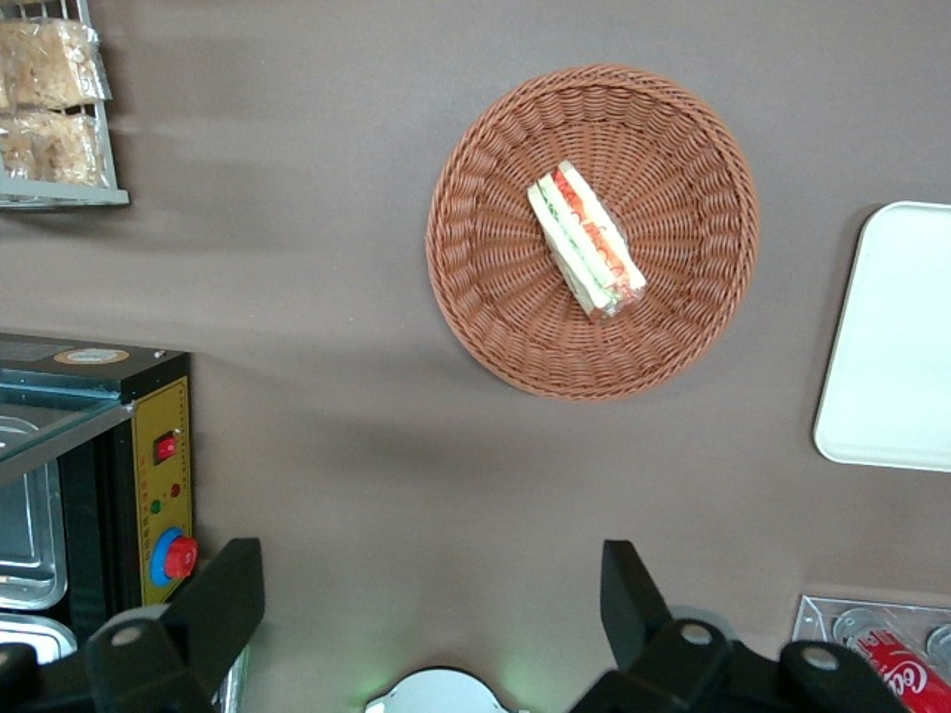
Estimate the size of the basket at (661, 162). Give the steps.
Real span ≈ 29.2 cm
Opposite edges: (592, 66), (592, 400)
Apparent span = 400 − 66 = 334 px
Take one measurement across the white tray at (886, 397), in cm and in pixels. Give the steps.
Real span ≈ 26.6 cm
Opposite edges: (882, 208), (882, 465)
Apparent span = 465 − 208 = 257 px
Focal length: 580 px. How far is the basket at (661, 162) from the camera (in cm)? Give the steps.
Depth = focal length × real span ÷ apparent span = 580 × 29.2 ÷ 334 = 50.7 cm
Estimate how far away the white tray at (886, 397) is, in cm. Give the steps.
Depth = focal length × real span ÷ apparent span = 580 × 26.6 ÷ 257 = 60.0 cm
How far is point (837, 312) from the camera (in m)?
0.574
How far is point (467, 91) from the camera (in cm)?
54.0
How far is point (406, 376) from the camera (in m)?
0.607
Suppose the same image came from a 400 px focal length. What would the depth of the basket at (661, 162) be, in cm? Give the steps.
Depth = focal length × real span ÷ apparent span = 400 × 29.2 ÷ 334 = 35.0 cm
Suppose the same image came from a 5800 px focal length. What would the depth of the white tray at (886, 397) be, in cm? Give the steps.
Depth = focal length × real span ÷ apparent span = 5800 × 26.6 ÷ 257 = 600.3 cm
